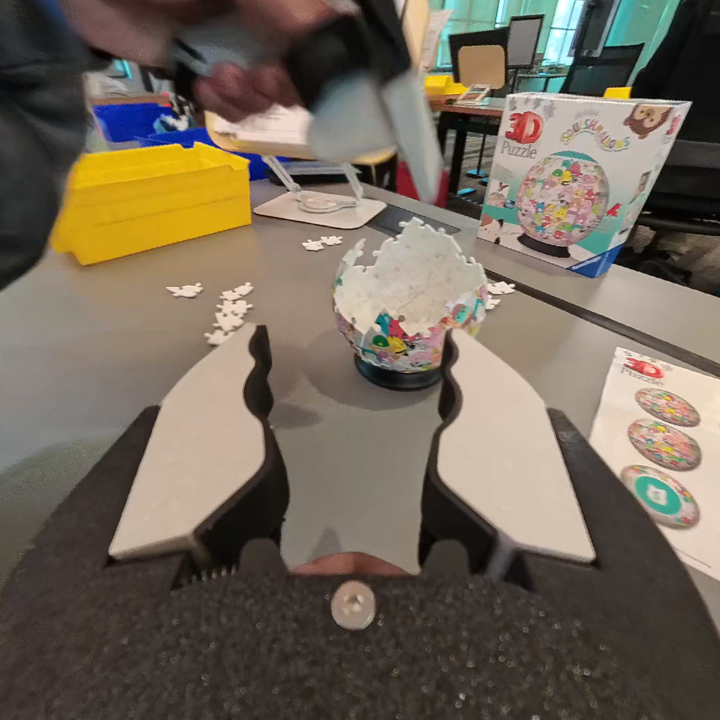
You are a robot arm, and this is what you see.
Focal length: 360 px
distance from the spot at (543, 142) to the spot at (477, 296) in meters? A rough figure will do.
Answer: ~0.34 m
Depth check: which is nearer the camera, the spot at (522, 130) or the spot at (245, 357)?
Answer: the spot at (245, 357)
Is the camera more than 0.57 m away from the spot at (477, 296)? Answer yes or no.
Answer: no
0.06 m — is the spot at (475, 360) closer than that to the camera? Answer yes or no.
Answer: no
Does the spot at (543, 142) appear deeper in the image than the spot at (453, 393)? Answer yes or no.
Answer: yes
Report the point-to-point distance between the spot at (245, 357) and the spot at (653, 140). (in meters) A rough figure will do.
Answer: My estimate is 0.50 m.
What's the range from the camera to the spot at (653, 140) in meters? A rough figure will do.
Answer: Estimated at 0.38 m.
